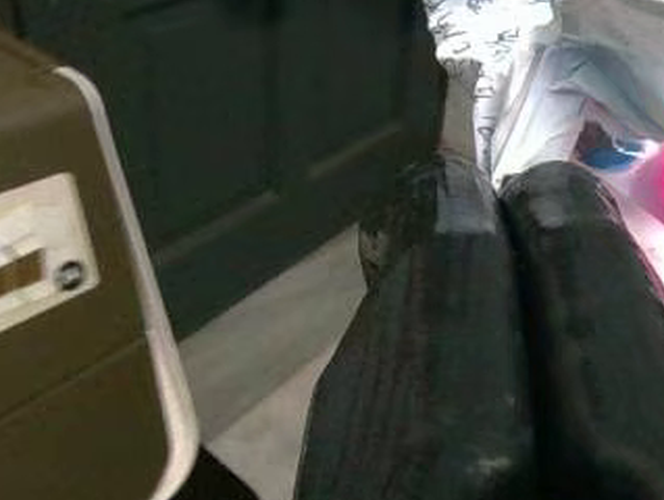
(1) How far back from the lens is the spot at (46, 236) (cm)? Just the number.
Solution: 34.1
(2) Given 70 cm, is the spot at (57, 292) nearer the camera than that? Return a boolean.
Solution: True
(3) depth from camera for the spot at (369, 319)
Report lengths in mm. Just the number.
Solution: 70
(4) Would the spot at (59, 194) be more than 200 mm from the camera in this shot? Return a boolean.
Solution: True
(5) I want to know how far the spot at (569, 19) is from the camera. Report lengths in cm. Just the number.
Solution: 11.3
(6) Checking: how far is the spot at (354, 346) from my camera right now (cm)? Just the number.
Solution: 6.9
